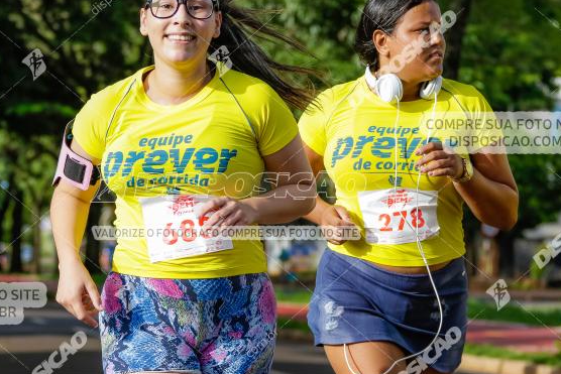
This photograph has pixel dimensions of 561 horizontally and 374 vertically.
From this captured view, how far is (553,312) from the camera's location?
2269cm

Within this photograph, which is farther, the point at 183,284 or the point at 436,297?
the point at 436,297

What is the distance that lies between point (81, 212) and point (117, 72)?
18.3 m

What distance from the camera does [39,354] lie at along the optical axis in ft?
47.5

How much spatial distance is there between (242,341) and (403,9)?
146cm

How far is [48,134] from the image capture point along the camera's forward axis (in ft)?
71.6

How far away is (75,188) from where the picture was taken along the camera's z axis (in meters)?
3.92

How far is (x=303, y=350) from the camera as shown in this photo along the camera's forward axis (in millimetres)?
16951

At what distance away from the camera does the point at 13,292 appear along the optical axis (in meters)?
9.46

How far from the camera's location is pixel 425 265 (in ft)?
14.8

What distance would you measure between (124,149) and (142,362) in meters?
0.63

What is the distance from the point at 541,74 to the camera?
3534 cm

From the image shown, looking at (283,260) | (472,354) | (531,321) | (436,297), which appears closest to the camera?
(436,297)

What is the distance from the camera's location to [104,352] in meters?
3.77

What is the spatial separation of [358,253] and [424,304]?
29 centimetres

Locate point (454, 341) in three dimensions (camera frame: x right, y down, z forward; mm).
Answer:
(605, 537, 4514)

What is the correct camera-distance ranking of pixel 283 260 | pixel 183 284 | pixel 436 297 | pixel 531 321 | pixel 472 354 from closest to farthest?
pixel 183 284 < pixel 436 297 < pixel 472 354 < pixel 531 321 < pixel 283 260

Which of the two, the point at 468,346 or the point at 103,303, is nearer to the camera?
the point at 103,303

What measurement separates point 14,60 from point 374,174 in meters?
16.0

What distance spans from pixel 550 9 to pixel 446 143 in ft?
85.9

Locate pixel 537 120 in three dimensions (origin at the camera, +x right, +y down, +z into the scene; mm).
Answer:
(1158, -300, 5905)

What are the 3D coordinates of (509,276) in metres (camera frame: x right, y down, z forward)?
(7.61, 3.00, 43.37)

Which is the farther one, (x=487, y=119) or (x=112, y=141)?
(x=487, y=119)
